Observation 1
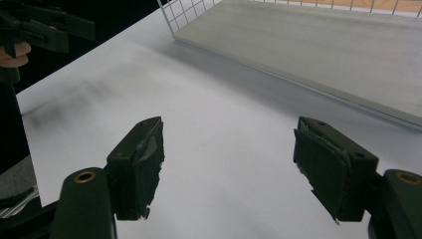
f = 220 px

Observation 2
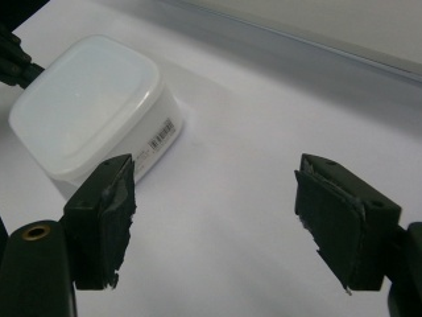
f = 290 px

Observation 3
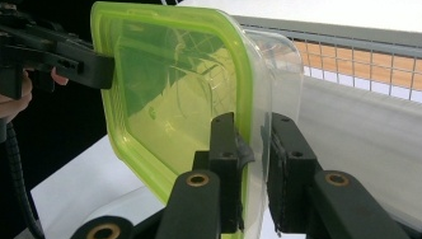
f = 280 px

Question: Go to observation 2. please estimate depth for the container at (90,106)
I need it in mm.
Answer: 208 mm

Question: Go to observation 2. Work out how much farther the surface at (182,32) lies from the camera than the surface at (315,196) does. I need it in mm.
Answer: 233 mm

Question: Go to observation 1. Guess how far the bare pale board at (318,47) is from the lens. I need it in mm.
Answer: 274 mm

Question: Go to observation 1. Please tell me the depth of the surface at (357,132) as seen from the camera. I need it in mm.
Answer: 202 mm

